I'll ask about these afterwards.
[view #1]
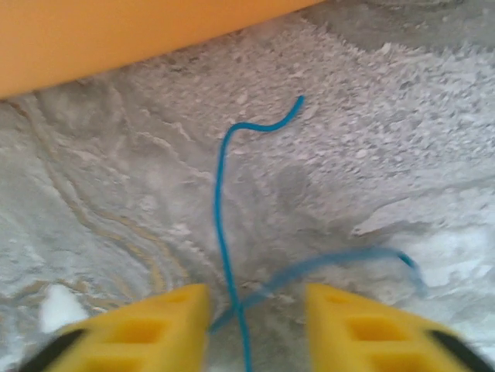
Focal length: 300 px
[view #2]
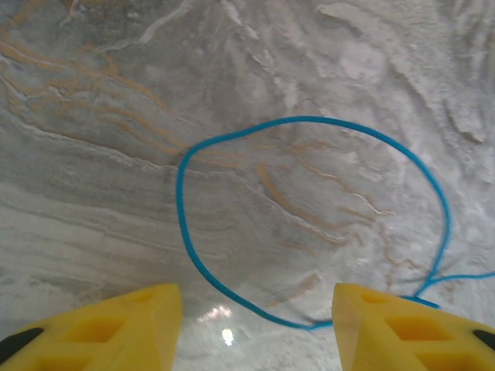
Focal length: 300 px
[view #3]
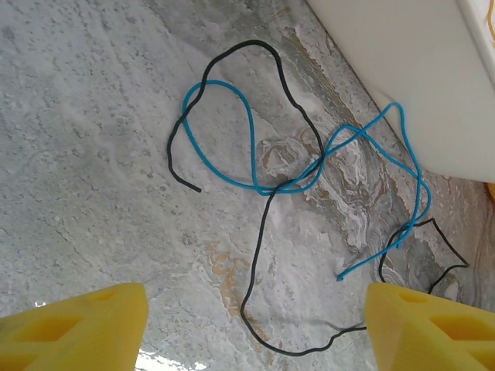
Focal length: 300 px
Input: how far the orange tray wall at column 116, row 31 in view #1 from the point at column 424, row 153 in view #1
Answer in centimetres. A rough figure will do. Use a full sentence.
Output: In the real scene, the orange tray wall at column 116, row 31 in view #1 and the point at column 424, row 153 in view #1 are separated by 9 cm, point to point.
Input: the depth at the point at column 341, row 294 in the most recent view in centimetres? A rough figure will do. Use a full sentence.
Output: Relative to the camera, the point at column 341, row 294 in the most recent view sits at a depth of 20 cm.
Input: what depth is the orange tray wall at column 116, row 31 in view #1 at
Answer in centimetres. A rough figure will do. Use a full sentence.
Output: Looking through the camera, the orange tray wall at column 116, row 31 in view #1 is about 7 cm away.
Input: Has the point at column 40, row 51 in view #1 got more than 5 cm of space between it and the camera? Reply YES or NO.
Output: YES
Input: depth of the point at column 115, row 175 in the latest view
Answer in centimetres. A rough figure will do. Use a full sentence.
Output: The point at column 115, row 175 in the latest view is at a depth of 13 cm.
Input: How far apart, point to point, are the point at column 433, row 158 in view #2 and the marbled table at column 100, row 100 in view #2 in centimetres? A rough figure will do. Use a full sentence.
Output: The straight-line distance between the point at column 433, row 158 in view #2 and the marbled table at column 100, row 100 in view #2 is 14 cm.
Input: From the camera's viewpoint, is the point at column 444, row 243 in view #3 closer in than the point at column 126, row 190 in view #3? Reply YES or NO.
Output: NO
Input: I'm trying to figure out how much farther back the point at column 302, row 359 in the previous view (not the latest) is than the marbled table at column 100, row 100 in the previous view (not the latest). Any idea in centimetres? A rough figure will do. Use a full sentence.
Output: From the viewpoint, the point at column 302, row 359 in the previous view (not the latest) is farther than the marbled table at column 100, row 100 in the previous view (not the latest) by approximately 4 cm.
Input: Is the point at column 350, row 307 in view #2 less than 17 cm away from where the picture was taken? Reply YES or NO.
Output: YES
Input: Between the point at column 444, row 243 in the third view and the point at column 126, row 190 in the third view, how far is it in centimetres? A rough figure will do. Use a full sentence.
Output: In the real scene, the point at column 126, row 190 in the third view and the point at column 444, row 243 in the third view are separated by 24 cm, point to point.
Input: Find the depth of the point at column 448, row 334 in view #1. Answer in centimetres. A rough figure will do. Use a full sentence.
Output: The photo places the point at column 448, row 334 in view #1 at a depth of 6 cm.
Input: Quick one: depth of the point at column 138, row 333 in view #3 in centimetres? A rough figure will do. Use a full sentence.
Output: The distance between the camera and the point at column 138, row 333 in view #3 comes out to 9 cm.
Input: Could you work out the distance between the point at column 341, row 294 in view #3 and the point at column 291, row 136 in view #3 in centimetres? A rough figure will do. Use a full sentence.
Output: The distance separating the point at column 341, row 294 in view #3 and the point at column 291, row 136 in view #3 is roughly 11 cm.
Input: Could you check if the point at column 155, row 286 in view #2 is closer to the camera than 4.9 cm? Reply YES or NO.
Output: NO
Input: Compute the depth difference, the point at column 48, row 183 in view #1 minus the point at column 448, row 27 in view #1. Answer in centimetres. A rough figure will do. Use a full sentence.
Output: Measured from the camera, the point at column 48, row 183 in view #1 sits behind the point at column 448, row 27 in view #1 by 3 cm.
